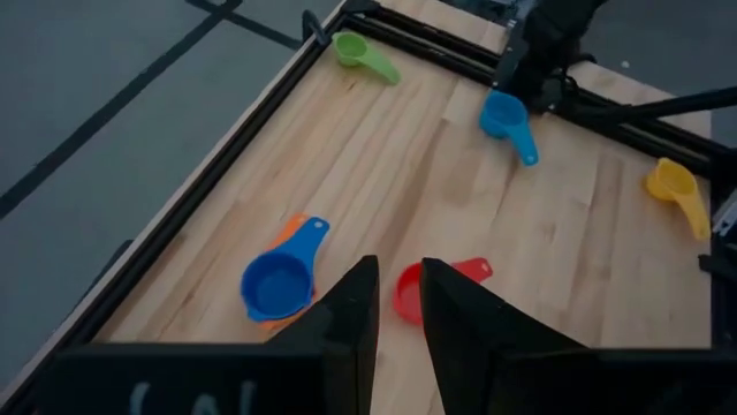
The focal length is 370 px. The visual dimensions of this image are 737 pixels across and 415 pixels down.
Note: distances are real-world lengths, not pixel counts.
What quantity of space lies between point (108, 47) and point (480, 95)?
6.156ft

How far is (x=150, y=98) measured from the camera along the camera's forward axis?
1.64 metres

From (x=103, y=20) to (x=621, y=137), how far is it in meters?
2.27

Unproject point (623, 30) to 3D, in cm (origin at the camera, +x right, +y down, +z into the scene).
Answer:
(154.8, -110.9, 225.9)

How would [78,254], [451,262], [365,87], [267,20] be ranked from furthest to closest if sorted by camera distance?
[267,20]
[78,254]
[365,87]
[451,262]

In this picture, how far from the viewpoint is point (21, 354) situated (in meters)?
1.14

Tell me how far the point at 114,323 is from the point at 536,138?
2.239ft

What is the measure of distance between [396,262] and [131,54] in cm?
188.0

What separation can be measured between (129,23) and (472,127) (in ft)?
6.52

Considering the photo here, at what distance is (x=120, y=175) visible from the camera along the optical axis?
1454 mm

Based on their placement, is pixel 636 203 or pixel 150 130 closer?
pixel 636 203

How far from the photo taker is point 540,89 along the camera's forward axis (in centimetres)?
65.6

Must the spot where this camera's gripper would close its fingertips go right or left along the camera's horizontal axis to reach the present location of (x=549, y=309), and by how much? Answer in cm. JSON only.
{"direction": "right", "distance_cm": 23.6}

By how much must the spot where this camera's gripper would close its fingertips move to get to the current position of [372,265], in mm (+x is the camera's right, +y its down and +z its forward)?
(-10, -5, -14)

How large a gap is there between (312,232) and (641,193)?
1.832ft

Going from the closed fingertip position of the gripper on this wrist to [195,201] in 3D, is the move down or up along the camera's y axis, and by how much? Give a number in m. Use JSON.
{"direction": "up", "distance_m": 0.033}

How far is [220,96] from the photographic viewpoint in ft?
5.57

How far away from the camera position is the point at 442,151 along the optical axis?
61.3 cm

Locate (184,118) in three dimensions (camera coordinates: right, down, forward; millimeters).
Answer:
(-813, -408, 1618)

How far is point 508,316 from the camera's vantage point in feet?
0.23

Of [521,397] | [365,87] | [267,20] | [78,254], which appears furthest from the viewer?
[267,20]

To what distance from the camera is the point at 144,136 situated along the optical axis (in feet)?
5.09

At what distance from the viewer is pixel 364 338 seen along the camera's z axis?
2.56 inches

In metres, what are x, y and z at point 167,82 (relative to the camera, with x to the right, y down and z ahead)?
(-0.934, -0.592, 1.697)

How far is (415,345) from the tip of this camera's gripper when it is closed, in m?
0.39

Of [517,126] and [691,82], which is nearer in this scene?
[517,126]
